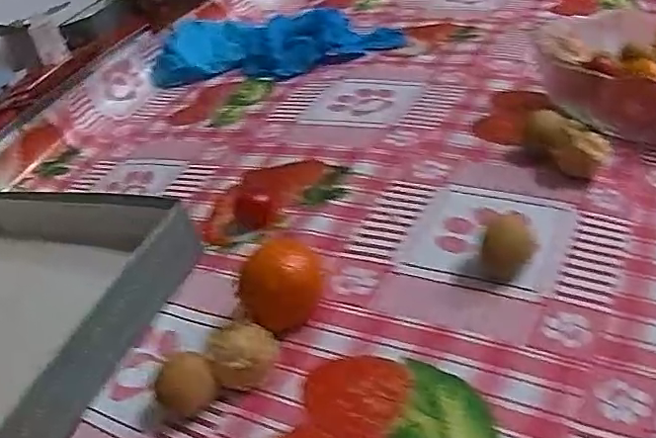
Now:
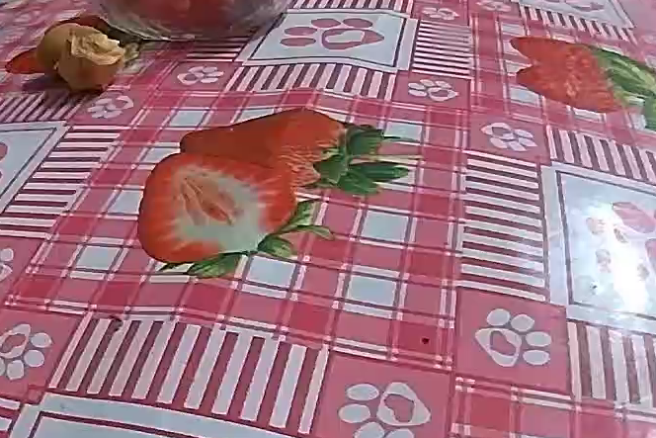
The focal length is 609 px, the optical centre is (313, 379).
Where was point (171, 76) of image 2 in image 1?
[642, 177]
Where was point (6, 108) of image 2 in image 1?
[498, 176]
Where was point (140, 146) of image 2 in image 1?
[650, 243]
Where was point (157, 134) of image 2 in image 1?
out of view
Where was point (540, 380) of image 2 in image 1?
out of view
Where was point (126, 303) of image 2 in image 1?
out of view
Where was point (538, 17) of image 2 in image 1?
out of view
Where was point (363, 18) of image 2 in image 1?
out of view
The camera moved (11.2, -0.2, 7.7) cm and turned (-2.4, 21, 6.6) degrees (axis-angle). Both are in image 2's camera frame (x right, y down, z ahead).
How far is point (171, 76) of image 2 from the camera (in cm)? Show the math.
In image 1: (642, 177)
Lens distortion: too large to triangulate
Depth by eye ≈ 23.3 cm
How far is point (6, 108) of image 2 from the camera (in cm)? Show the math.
In image 1: (498, 176)
Lens distortion: too large to triangulate
Depth by eye ≈ 23.0 cm
